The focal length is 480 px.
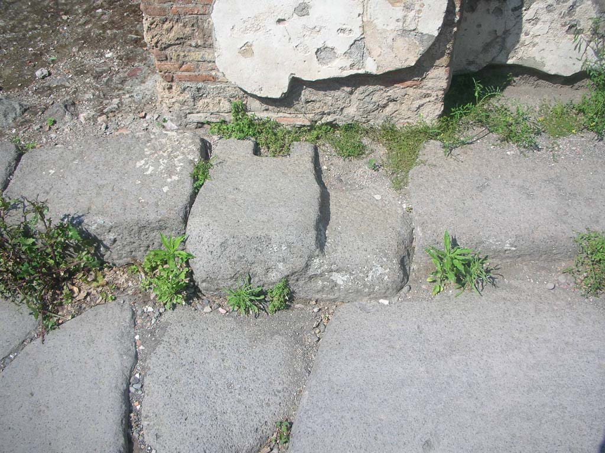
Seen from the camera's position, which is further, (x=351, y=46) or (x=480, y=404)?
(x=351, y=46)

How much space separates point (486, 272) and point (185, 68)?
2.24 m

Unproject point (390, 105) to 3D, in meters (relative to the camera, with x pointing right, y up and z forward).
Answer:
(0.59, 0.81, 3.19)

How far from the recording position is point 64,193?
2.81 metres

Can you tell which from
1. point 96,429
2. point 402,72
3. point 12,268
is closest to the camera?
point 96,429

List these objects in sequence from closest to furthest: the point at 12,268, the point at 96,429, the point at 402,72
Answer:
the point at 96,429 → the point at 12,268 → the point at 402,72

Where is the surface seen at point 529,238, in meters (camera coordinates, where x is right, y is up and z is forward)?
(1.26, -0.07, 2.64)

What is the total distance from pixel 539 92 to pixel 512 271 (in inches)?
61.8

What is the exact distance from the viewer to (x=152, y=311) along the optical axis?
101 inches

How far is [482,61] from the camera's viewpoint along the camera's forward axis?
3420 millimetres

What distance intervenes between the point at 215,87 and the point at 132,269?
131cm

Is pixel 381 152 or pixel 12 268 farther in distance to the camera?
pixel 381 152

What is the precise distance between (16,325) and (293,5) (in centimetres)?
233

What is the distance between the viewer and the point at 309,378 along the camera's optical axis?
7.52ft

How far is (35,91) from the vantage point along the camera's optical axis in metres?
3.62

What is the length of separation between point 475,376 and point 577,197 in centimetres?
133

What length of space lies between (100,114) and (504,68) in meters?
2.93

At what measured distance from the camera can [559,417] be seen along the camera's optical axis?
208 centimetres

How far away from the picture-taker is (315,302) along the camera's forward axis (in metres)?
2.61

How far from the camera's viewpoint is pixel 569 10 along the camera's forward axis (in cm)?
313

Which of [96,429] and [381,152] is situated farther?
[381,152]

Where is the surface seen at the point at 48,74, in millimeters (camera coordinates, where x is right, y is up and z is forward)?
(-1986, 1192, 3736)

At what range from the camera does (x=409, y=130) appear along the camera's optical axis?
322 cm
